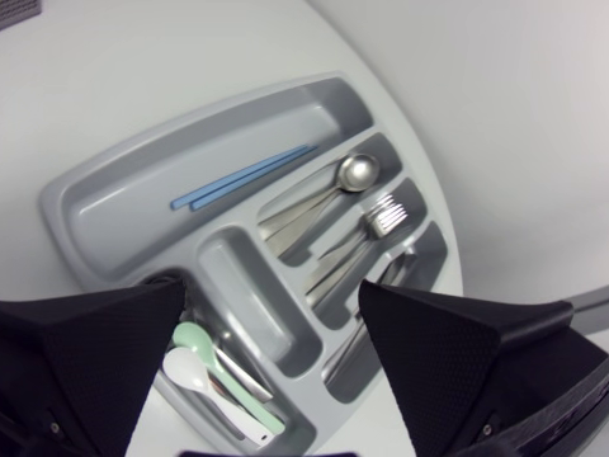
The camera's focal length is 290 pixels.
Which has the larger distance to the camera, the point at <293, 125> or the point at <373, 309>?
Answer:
point at <293, 125>
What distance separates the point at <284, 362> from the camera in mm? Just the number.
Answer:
218
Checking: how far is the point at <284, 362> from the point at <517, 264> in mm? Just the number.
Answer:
646
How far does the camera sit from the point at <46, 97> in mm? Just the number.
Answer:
161
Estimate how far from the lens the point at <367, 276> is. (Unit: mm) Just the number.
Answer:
297
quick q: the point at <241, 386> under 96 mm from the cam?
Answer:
Nope
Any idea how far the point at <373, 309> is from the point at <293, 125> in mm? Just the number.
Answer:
281
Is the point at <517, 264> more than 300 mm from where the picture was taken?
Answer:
Yep
